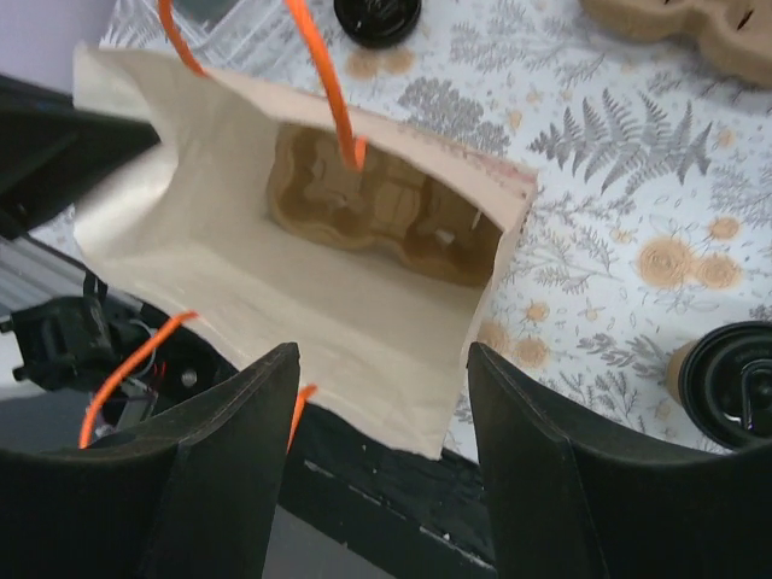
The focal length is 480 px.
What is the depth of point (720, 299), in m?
0.40
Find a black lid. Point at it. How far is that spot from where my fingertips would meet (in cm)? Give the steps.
Where the fingertips would meet: at (382, 355), depth ≈ 14.9 cm
Black lid: at (730, 384), depth ≈ 30.4 cm
Ahead = object depth - fingertip depth = 30.4 - 14.9 = 15.5 cm
Right of the fingertips ≈ 22.5 cm
Down from the fingertips ≈ 3.9 cm
Distance = √(ahead² + right² + down²) = √(15.5² + 22.5² + 3.9²) = 27.6 cm
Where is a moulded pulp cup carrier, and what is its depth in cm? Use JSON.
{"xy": [362, 211], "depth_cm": 40.8}
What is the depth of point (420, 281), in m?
0.41
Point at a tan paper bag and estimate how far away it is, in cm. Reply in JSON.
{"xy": [241, 278], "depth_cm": 30.2}
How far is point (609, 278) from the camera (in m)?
0.43
